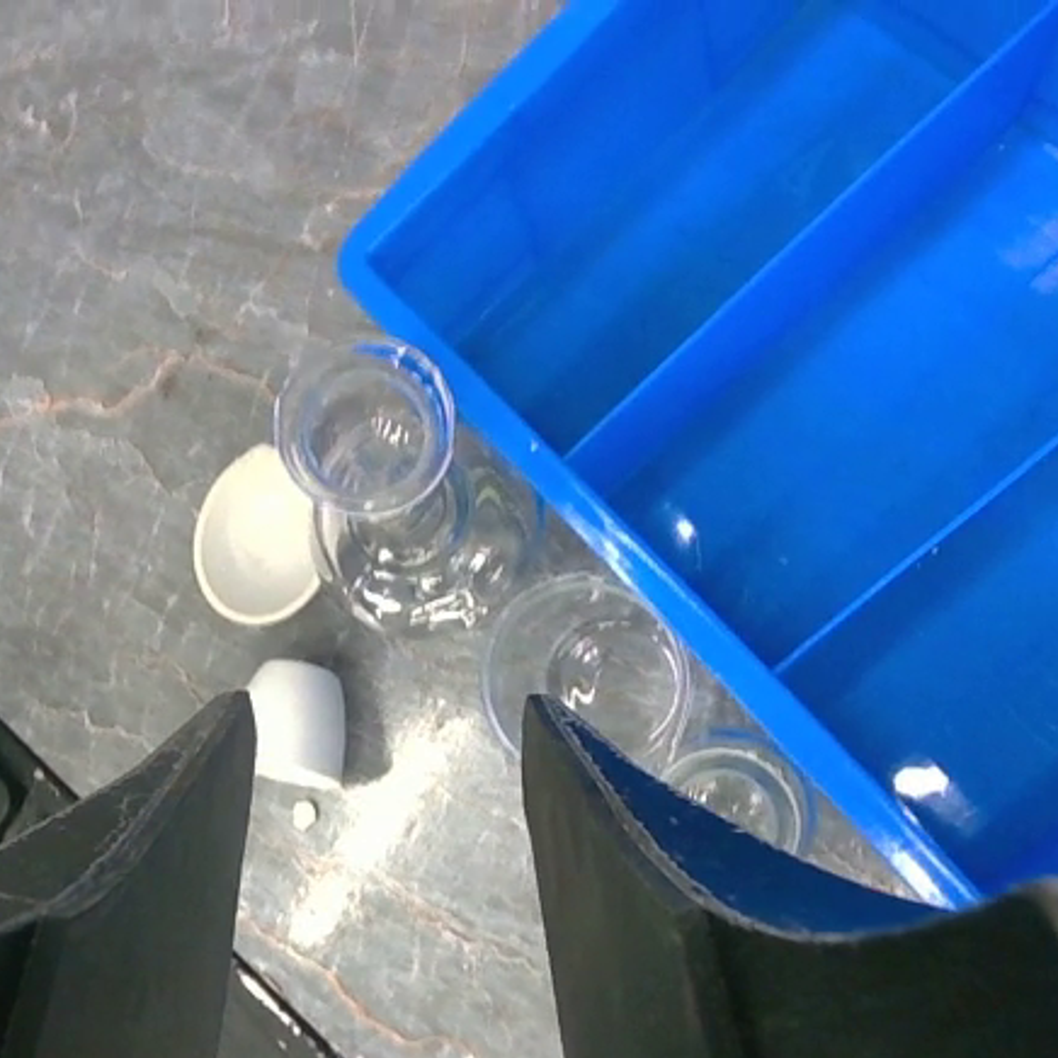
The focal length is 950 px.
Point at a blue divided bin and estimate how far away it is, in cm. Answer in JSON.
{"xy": [801, 289], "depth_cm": 28.7}
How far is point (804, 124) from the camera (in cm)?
31.8
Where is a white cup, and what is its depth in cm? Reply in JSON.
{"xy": [299, 704], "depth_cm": 32.1}
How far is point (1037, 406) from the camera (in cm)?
28.2
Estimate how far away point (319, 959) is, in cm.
34.3
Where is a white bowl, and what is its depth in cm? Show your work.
Position in the image: (256, 576)
Edges: (245, 454), (262, 625)
Apparent size = sqrt((262 - 245)^2 + (625 - 454)^2) = 172 px
Real size ≈ 6.6 cm
Distance = focal length * real size / apparent size = 950 * 6.6 / 172 = 36.5 cm
